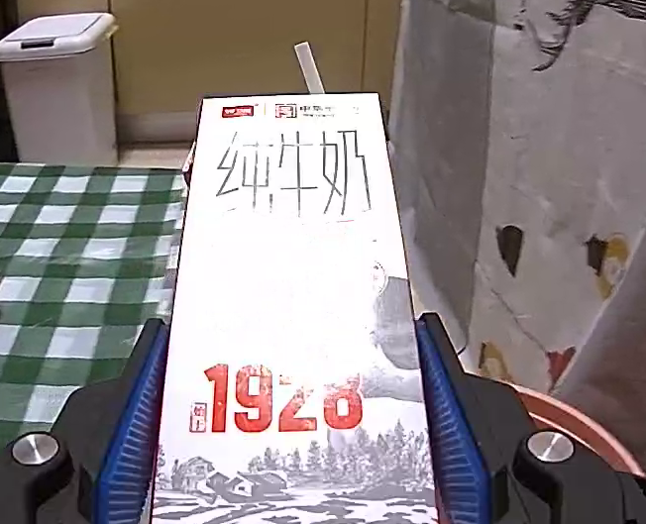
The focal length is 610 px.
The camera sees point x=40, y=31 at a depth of 100.3 centimetres.
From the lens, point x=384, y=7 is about 121.3 centimetres away.
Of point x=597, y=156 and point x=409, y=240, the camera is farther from point x=409, y=240.
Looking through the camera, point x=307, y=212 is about 12.8 centimetres away.
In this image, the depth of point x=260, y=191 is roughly 13.1 centimetres.
